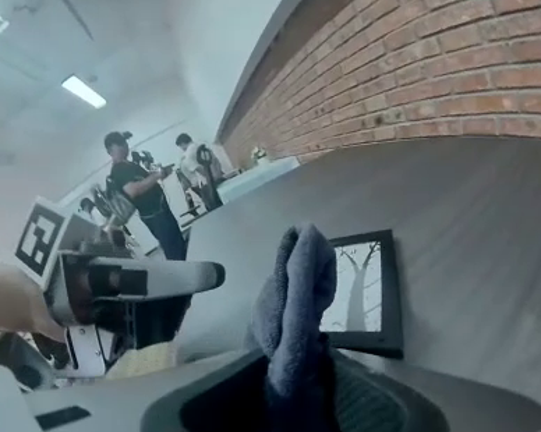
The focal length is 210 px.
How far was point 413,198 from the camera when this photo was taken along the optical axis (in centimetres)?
29.2

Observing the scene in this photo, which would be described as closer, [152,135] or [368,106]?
[368,106]

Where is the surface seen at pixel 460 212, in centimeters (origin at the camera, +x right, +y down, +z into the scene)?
(23.9, -1.3, 20.9)

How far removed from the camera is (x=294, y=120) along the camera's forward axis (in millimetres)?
1324

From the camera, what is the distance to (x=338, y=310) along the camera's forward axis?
0.16 metres

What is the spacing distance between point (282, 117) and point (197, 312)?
145.8 cm

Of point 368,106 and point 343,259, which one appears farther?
point 368,106

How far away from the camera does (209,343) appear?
0.20 meters

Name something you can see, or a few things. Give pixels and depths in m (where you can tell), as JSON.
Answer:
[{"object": "counter", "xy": [520, 244]}, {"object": "cloth", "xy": [300, 291], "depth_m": 0.091}]

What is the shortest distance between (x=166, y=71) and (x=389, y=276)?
15.452ft

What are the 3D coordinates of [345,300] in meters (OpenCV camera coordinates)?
(0.066, 0.075, 0.170)

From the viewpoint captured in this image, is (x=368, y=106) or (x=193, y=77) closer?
(x=368, y=106)

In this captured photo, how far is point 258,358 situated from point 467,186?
1.217 feet

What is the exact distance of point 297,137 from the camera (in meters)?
1.41

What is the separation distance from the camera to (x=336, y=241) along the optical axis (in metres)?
0.26

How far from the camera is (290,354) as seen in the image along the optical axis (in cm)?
7.8

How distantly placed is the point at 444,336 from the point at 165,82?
15.949 ft

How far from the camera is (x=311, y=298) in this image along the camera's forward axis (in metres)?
0.09
